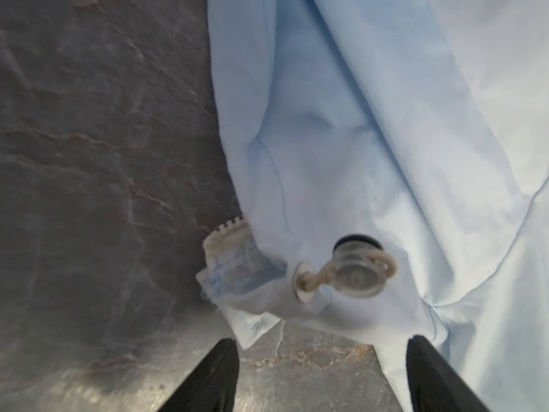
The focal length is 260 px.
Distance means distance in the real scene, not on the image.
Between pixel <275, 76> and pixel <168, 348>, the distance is 0.112 metres.
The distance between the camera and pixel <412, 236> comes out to 0.126 metres.
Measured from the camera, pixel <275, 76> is 0.112 metres away.
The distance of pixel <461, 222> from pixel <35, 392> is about 0.181 metres.
